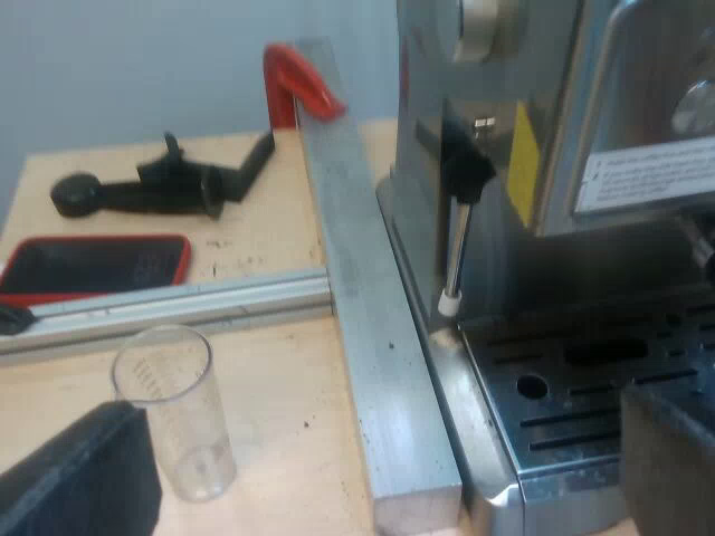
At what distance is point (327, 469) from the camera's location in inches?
17.55

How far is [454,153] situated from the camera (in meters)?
0.36

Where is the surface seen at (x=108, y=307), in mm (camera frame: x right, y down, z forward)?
(-196, 17, 517)

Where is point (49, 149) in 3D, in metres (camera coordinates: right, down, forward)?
(-0.369, -0.159, 0.797)

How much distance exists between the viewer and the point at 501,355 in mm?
436

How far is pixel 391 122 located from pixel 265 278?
0.28m

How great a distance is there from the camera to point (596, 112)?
0.22m

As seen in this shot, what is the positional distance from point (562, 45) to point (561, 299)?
264 millimetres

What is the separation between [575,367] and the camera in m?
0.43

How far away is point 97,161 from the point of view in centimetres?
69.2

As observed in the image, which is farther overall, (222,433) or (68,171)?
(68,171)

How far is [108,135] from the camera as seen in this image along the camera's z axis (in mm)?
782

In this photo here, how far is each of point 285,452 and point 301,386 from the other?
0.178 feet

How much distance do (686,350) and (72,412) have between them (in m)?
0.42

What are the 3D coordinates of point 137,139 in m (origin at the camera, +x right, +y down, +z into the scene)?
(-0.263, -0.168, 0.786)

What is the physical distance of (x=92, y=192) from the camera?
0.62 meters

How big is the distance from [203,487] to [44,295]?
9.14 inches

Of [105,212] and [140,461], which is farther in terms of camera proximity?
[105,212]

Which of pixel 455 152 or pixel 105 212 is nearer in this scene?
pixel 455 152

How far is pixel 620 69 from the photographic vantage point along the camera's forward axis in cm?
21.3

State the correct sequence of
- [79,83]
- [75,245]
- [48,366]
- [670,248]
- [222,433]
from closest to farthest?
[222,433], [670,248], [48,366], [75,245], [79,83]

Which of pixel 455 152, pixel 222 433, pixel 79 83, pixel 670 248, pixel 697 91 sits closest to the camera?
pixel 697 91

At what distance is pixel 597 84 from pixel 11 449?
43.6 cm
